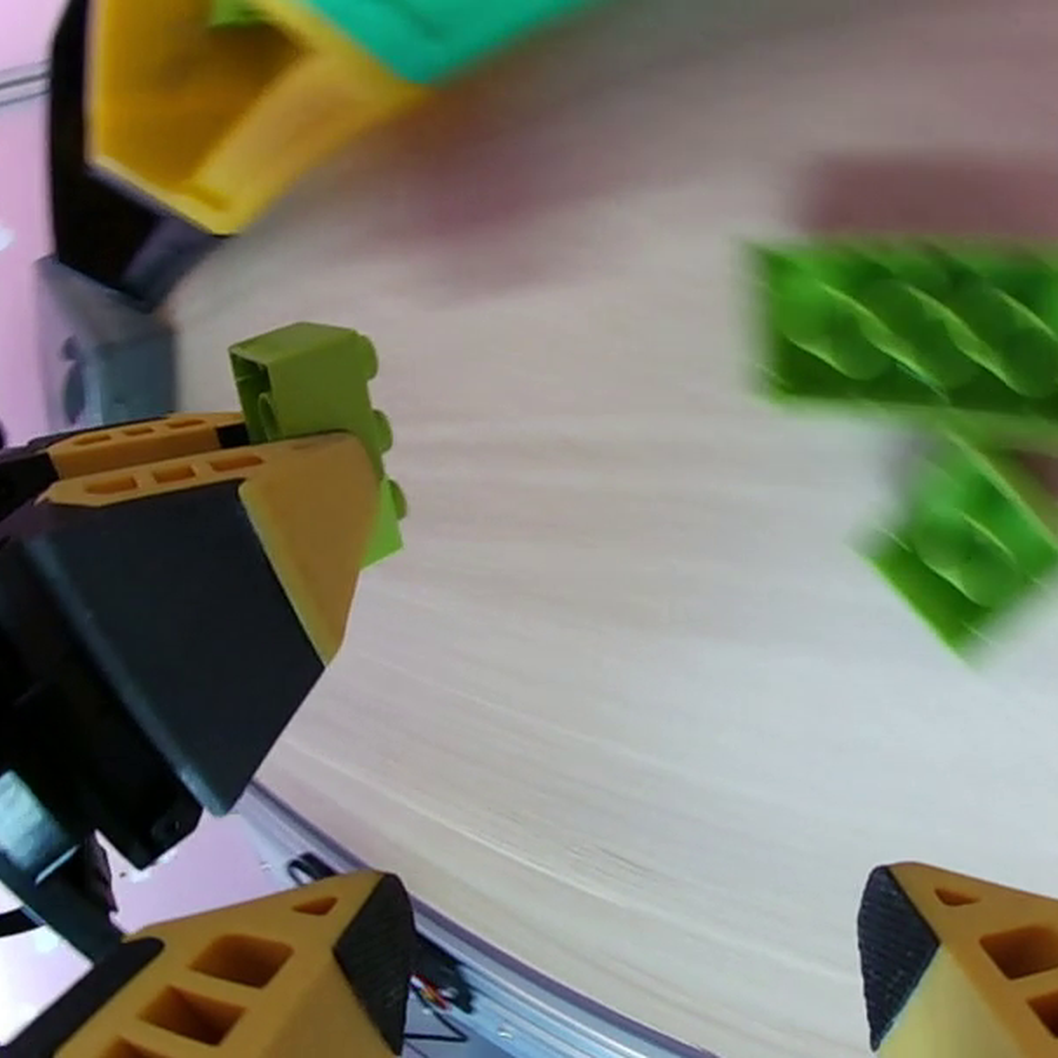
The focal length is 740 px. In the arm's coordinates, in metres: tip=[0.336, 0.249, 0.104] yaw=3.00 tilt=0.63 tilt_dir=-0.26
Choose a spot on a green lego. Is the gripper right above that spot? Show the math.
Green lego: pixel (961, 340)
Going straight down, the gripper lands at: (878, 623)
Gap right in the image ≈ 0.015 m
Gap up in the image ≈ 0.068 m
Image right, in the arm's axes = (cos(yaw), sin(yaw)) = (cos(3.00), sin(3.00)) = (-0.990, 0.141)
Image up, in the arm's axes = (-sin(yaw), cos(yaw)) = (-0.141, -0.990)
Move = gap right × image right + gap up × image up = 0.015 × (-0.990, 0.141) + 0.068 × (-0.141, -0.990) = (-0.024, -0.065) m
Goal = tip + move = (0.336, 0.249) + (-0.024, -0.065) = (0.312, 0.184) m
Length of the move = √((-0.024)² + (-0.065)²) = 0.069 m
Lined up (within 0.02 m)? 0.069 ≥ 0.02, so no
